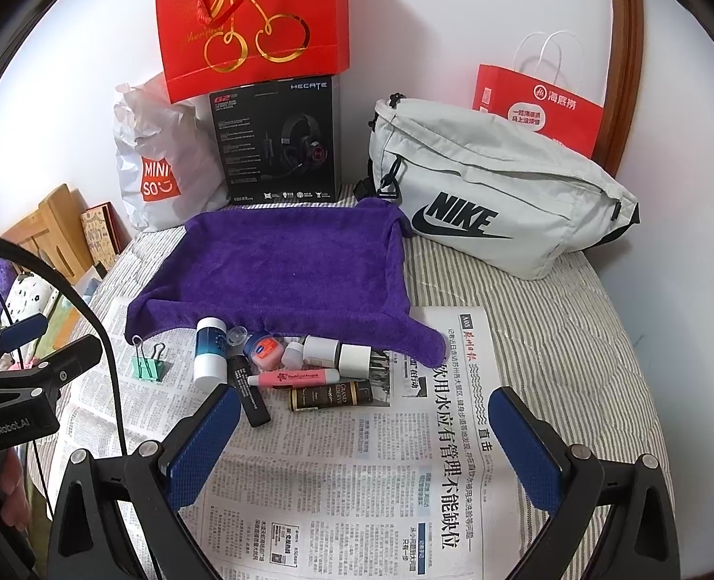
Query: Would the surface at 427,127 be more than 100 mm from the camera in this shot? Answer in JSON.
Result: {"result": true}
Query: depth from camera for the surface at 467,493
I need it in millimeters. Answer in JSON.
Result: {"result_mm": 189}
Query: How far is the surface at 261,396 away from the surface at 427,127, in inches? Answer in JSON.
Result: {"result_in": 15.2}
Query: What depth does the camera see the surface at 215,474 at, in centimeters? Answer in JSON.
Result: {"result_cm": 19.9}
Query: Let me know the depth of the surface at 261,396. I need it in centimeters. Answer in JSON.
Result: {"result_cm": 25.4}
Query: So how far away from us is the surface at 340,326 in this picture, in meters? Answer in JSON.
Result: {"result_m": 0.289}
